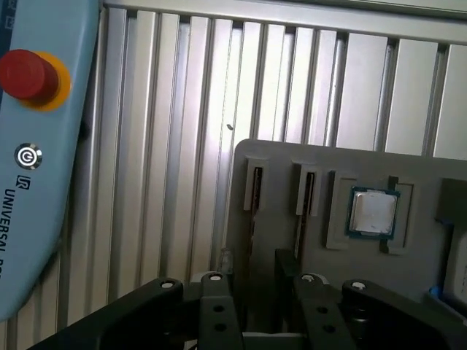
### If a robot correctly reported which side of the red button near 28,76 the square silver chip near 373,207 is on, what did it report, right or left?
right

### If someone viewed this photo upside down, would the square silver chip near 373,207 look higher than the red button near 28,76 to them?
yes

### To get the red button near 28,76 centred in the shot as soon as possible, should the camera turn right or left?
left

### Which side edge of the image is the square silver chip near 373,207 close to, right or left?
right

